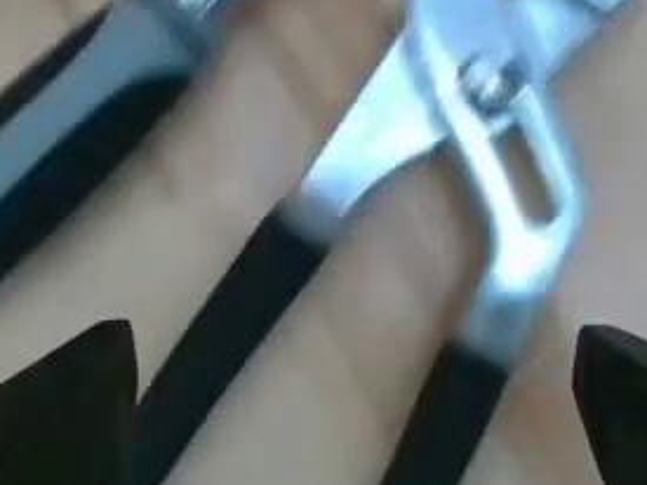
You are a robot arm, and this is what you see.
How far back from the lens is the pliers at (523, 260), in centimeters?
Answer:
Depth: 14.8 centimeters.
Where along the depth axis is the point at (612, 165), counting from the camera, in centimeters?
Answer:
Maybe 16.0 centimeters.
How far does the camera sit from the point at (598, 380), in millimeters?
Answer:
I'd estimate 101 millimeters.
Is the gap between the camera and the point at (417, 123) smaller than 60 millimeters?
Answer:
no
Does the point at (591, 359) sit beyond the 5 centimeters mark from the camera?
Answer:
yes
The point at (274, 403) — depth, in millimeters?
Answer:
I'd estimate 156 millimeters.
